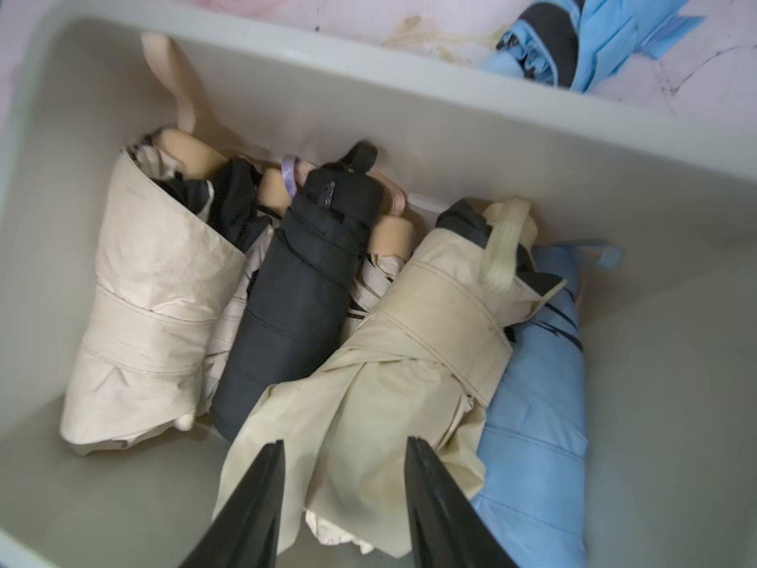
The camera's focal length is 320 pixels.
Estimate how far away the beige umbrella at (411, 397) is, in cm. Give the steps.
Real size ≈ 7.8 cm
Endpoints: (349, 336), (485, 471)
Apparent size = √((485 - 349)² + (471 - 336)²) = 192 px
Depth = focal length × real size / apparent size = 320 × 7.8 / 192 = 13.0 cm
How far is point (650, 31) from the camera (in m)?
0.19
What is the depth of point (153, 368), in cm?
16.0
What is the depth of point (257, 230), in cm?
18.5
